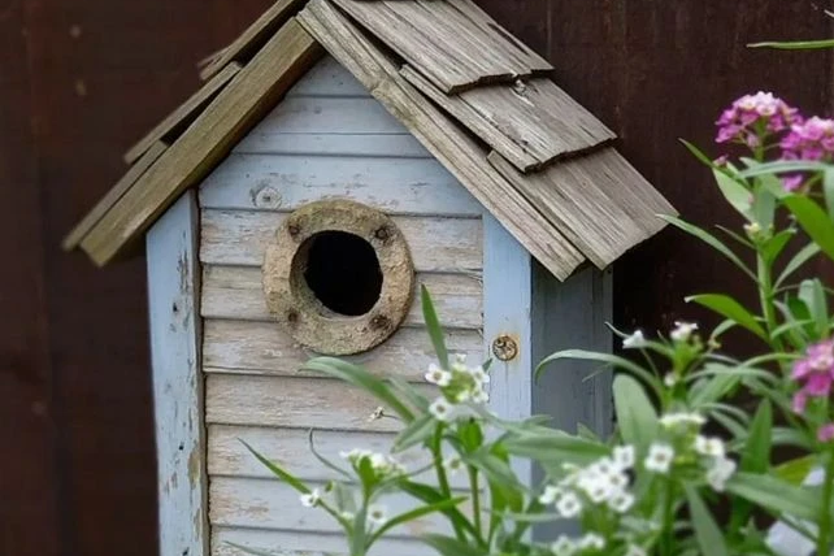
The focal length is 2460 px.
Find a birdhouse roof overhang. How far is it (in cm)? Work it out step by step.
Position in the image: (422, 90)
Endpoints: (204, 85), (672, 209)
Apparent size = √((672 - 204)² + (209 - 85)²) = 484 px
Physical size ≈ 16.5 cm
Distance from the camera = focal length × physical size / apparent size = 2460 × 16.5 / 484 = 83.9 cm
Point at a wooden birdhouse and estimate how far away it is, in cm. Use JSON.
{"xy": [341, 266], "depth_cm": 91.6}
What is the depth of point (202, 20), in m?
0.970
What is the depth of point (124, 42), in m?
0.983
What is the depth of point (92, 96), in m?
0.991
